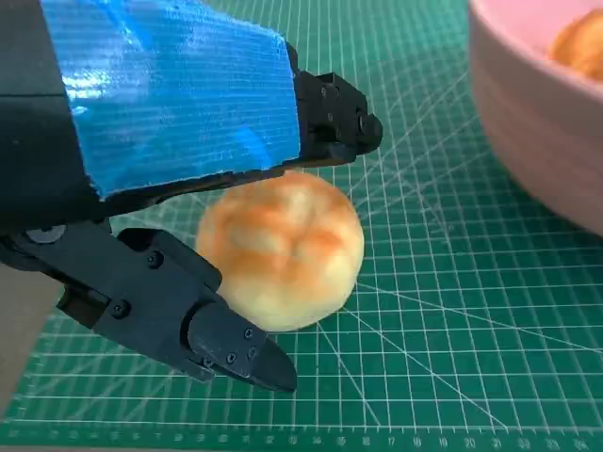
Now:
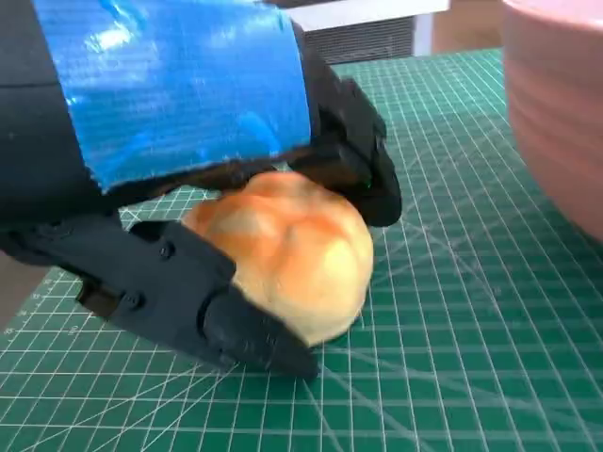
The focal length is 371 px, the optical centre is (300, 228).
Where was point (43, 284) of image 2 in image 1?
hidden
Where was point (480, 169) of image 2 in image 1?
[452, 113]
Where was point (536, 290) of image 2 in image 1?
[480, 228]
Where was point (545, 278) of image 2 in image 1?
[490, 217]
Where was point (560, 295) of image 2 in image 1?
[497, 231]
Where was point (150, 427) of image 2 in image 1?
hidden
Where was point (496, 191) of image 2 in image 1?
[462, 136]
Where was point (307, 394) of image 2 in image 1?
hidden
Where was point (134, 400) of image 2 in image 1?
hidden
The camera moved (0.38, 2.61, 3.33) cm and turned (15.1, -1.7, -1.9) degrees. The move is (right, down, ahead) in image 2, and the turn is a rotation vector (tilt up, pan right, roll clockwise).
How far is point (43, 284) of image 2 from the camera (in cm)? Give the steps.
In image 1: hidden, so can't triangulate
Depth: about 18.5 cm
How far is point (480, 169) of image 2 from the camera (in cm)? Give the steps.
In image 1: (452, 113)
Lens distortion: small
Corrected for the turn = (452, 113) rotated by (-15.1, 1.7, 1.9) degrees = (460, 219)
Disparity in y = 219 - 169 = 50 px
Pixels from centre = 219 - 228 = -9 px
Depth = (focal length * move down - pixels from centre * move ahead) / disparity = (371 * 2.61 - (-9) * 3.33) / 50 = (968.31 - (-29.97)) / 50 = 998.28 / 50 = 20.0 cm
